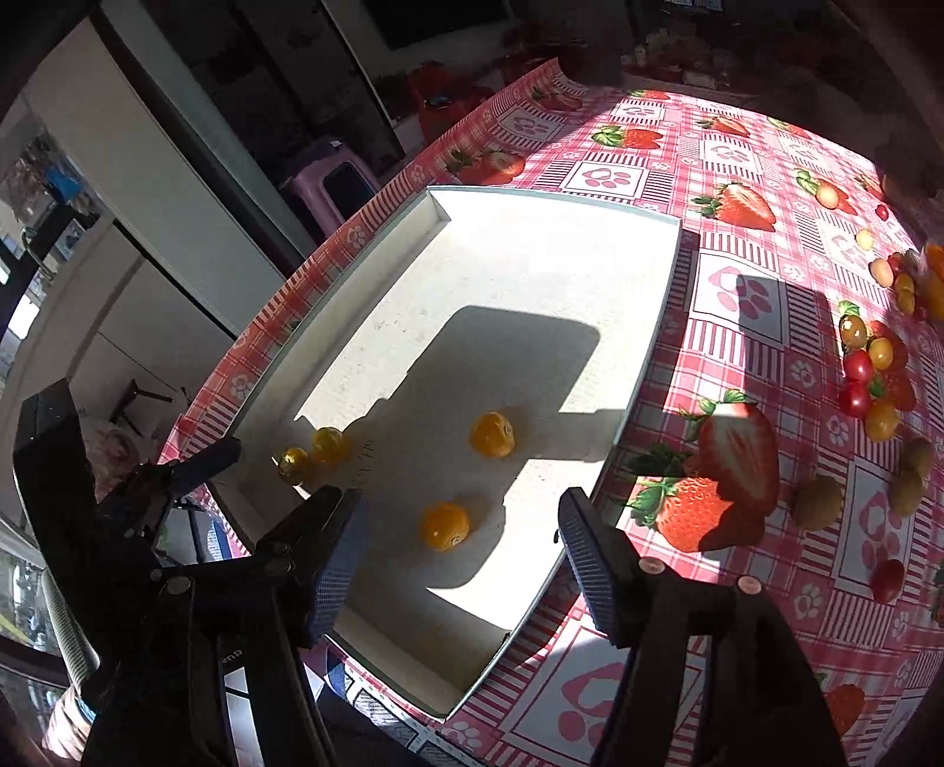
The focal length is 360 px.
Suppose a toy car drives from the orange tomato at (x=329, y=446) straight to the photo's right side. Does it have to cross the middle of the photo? Yes
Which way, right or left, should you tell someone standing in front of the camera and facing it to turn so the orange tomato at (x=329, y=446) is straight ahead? Right
